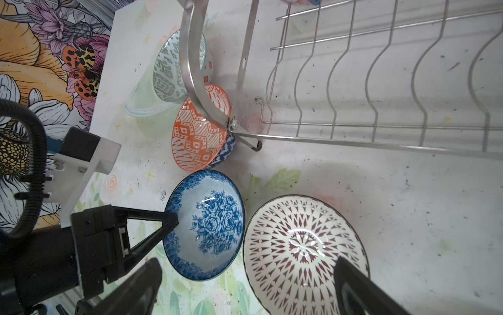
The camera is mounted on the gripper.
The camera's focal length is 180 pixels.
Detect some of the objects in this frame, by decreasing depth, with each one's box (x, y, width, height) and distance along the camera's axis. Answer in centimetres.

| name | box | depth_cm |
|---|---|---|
| green patterned bowl | [152, 30, 61, 74] | 32.1 |
| orange patterned bowl | [172, 85, 59, 87] | 29.4 |
| metal dish rack | [179, 0, 324, 159] | 23.6 |
| white patterned plate | [244, 195, 126, 120] | 20.7 |

